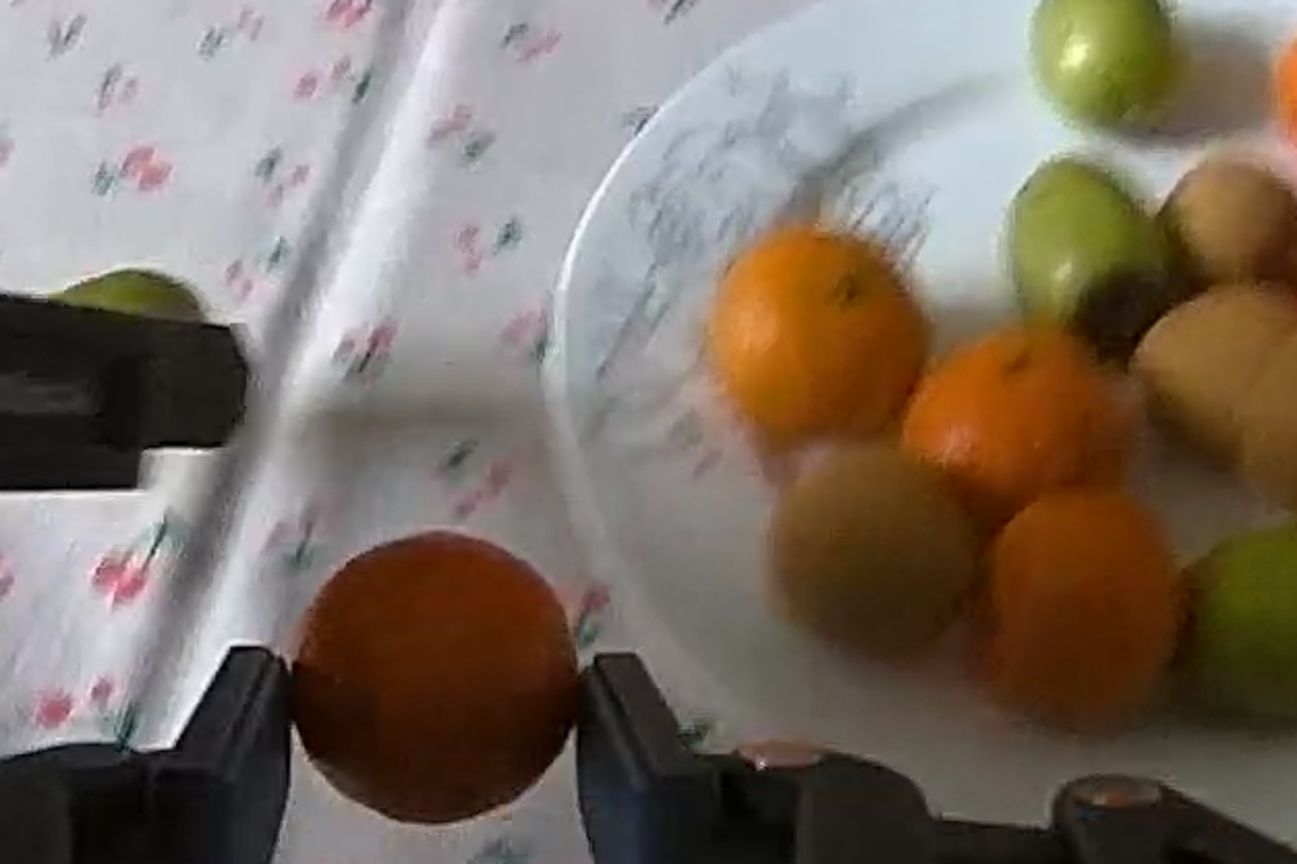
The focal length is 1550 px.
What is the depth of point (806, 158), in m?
0.278
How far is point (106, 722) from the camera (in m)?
0.234
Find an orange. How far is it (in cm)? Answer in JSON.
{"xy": [819, 338], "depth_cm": 22.2}
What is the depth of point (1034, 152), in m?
0.272
